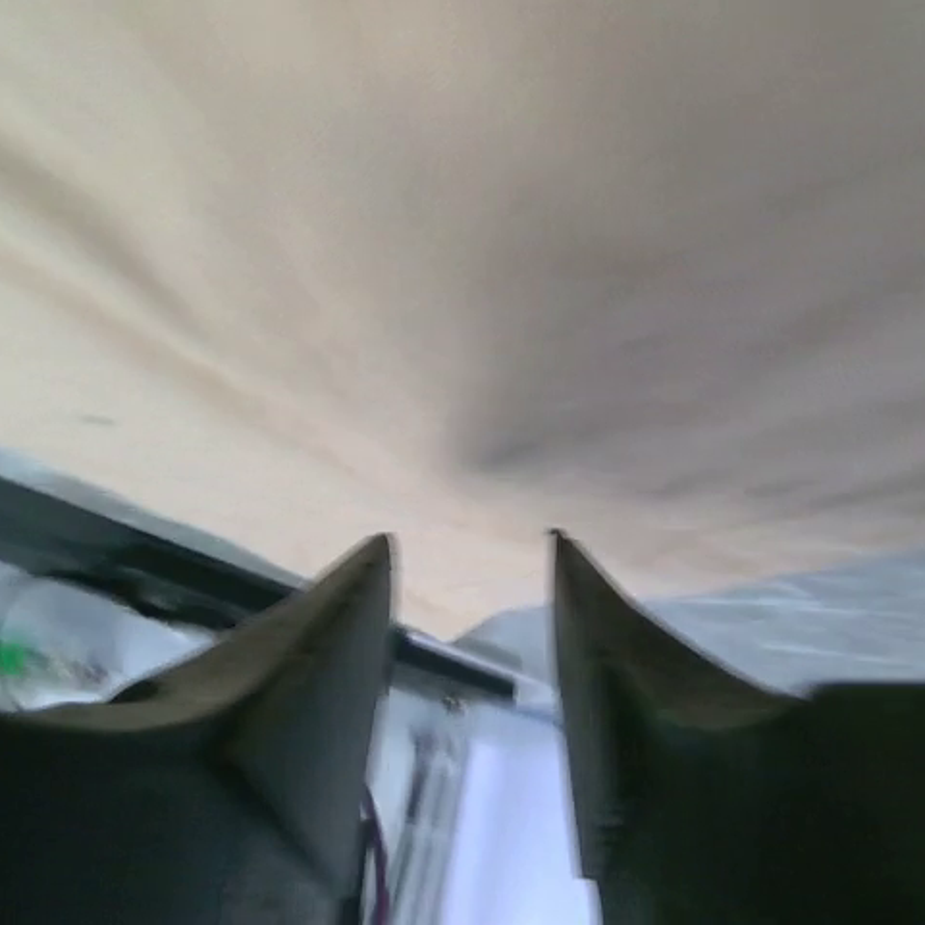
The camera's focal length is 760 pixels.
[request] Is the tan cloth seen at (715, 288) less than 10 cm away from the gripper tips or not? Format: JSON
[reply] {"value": true}
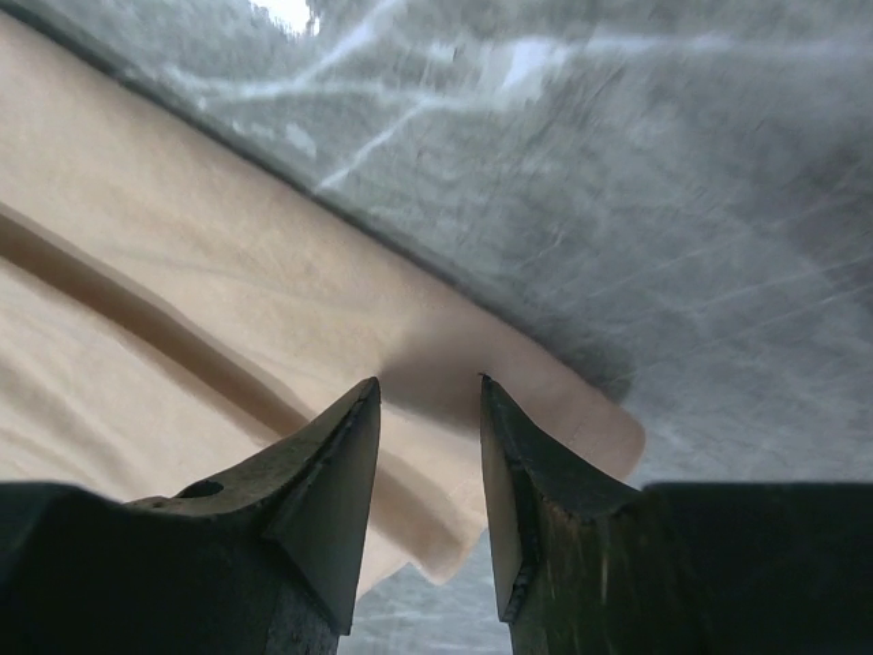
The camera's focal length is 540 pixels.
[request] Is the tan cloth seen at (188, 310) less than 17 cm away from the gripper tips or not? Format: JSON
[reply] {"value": true}
